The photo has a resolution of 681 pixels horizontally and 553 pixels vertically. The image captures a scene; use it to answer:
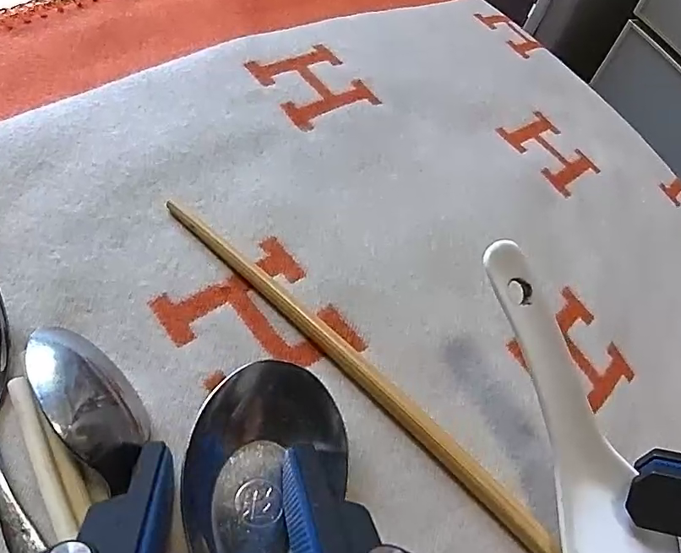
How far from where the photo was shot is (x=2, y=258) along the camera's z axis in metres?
0.131

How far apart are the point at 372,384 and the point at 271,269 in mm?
46

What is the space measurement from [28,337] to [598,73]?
2.203 ft

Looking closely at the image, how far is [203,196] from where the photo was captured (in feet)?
0.539

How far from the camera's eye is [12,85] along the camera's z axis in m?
0.171

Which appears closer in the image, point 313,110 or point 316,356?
point 316,356

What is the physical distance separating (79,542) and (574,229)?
213 millimetres

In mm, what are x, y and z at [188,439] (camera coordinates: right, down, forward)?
(-38, 41, 123)

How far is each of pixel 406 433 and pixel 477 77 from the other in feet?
0.636

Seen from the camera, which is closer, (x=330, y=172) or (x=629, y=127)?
(x=330, y=172)

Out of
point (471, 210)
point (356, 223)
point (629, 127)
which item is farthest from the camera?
point (629, 127)

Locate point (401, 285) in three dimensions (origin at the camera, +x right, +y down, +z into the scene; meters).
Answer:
(0.020, 0.003, 0.167)

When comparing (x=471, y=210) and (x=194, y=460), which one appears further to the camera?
(x=471, y=210)

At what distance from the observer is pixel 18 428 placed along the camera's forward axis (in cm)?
11.0

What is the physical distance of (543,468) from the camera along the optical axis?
148 mm

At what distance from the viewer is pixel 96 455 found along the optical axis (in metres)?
0.104

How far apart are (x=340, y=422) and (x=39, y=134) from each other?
143 mm

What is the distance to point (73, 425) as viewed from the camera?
4.13 inches

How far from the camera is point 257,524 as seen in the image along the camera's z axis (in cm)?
10.6

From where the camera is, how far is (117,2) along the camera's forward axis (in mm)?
218

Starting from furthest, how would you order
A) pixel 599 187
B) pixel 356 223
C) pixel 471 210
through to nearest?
pixel 599 187
pixel 471 210
pixel 356 223

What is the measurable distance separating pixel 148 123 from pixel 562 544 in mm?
194

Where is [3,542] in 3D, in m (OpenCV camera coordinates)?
(-0.079, 0.064, 0.094)
